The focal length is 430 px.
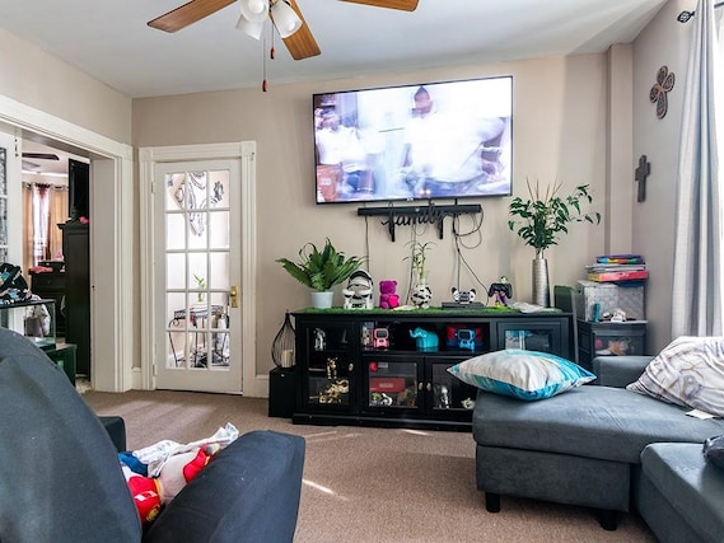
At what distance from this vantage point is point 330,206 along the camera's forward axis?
11.7ft

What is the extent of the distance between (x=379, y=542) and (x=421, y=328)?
162 centimetres

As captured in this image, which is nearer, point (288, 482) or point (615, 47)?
point (288, 482)

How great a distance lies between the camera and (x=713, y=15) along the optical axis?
7.28ft

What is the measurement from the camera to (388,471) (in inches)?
92.0

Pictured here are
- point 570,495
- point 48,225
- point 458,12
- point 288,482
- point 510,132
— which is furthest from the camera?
point 48,225

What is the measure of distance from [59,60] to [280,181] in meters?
1.83

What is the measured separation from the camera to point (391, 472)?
91.4 inches

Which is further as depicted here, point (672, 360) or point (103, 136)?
point (103, 136)

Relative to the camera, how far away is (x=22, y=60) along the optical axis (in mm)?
2822

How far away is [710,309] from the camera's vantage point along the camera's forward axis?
7.41 ft

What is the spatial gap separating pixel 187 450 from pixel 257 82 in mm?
3248

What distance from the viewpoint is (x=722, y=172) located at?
2197 millimetres

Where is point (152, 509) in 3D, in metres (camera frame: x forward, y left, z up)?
(0.94, 0.47, -0.53)

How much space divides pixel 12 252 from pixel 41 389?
315cm

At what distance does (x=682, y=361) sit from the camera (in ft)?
6.60

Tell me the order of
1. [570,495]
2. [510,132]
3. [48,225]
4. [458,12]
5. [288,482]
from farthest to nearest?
[48,225] > [510,132] > [458,12] > [570,495] > [288,482]

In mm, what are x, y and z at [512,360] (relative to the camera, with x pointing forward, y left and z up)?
(2145, -732, -436)

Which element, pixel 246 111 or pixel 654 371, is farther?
pixel 246 111

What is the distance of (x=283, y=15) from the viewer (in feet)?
6.31

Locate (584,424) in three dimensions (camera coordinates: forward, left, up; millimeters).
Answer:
(1819, -915, -629)

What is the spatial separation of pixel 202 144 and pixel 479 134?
7.64ft

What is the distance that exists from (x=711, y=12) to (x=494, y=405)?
223 centimetres
